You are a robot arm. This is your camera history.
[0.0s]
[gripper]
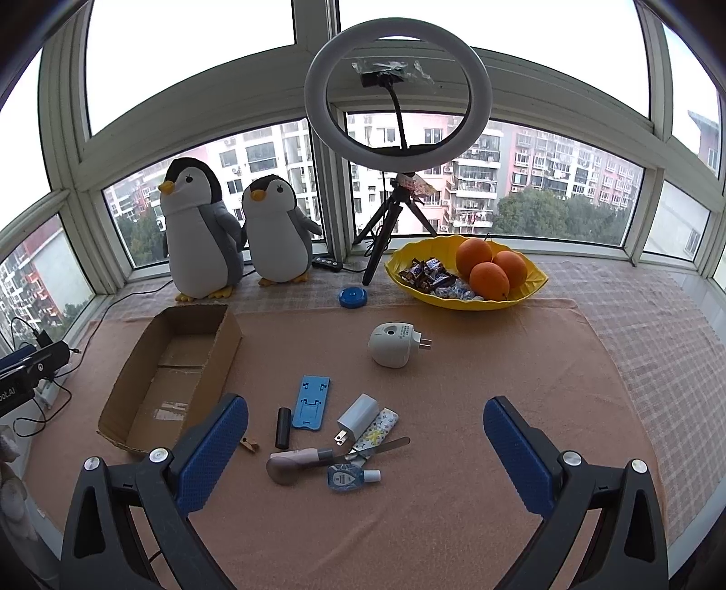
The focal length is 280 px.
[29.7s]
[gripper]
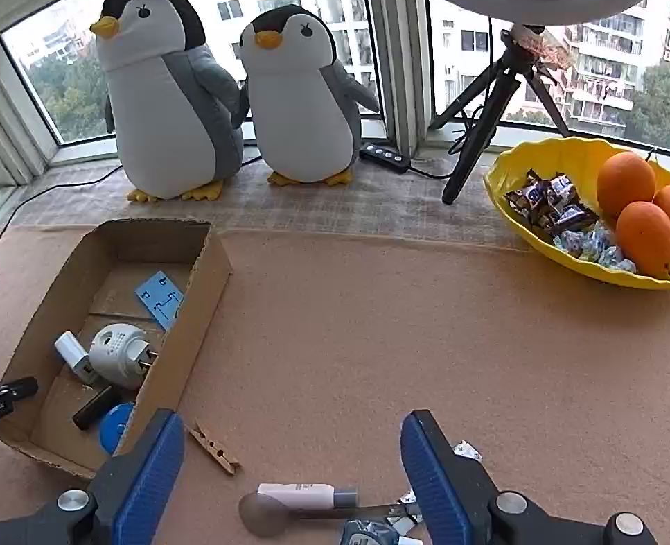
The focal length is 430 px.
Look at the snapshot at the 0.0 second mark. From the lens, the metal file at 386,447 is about 28.1 cm away.
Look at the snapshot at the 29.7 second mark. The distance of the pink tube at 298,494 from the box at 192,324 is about 17.4 cm.
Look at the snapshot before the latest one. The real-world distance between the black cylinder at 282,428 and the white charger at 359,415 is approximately 9.5 cm.
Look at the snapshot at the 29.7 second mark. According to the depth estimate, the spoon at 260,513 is 26.1 cm from the camera.
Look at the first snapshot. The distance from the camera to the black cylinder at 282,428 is 30.4 cm.
